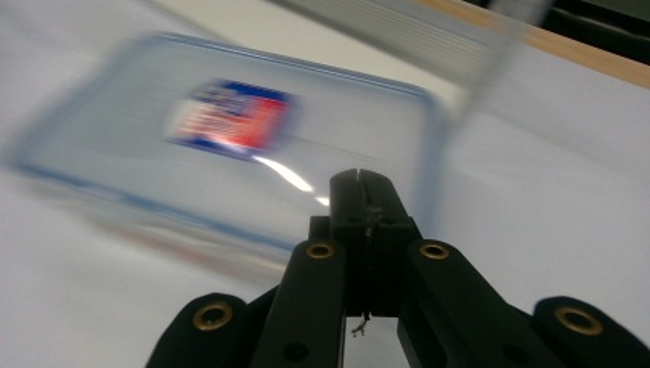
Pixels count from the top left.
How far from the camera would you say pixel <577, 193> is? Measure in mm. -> 239 mm.
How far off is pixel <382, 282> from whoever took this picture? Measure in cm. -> 7.9 cm.
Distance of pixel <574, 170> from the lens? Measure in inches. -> 9.9 in.
